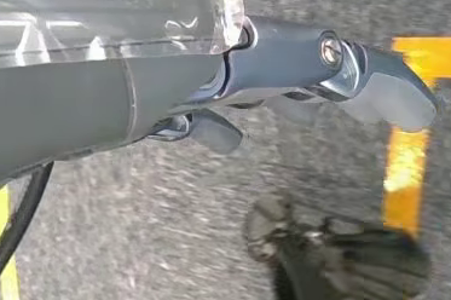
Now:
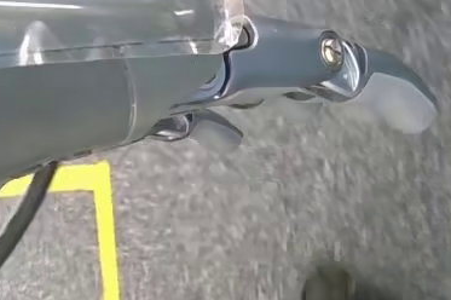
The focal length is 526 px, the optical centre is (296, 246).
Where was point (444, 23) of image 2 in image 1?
out of view
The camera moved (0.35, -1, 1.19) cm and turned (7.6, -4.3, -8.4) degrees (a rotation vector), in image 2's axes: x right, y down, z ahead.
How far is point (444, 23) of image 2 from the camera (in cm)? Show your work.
Same point in image 1: out of view, so can't triangulate
Estimated depth ≈ 33.7 cm
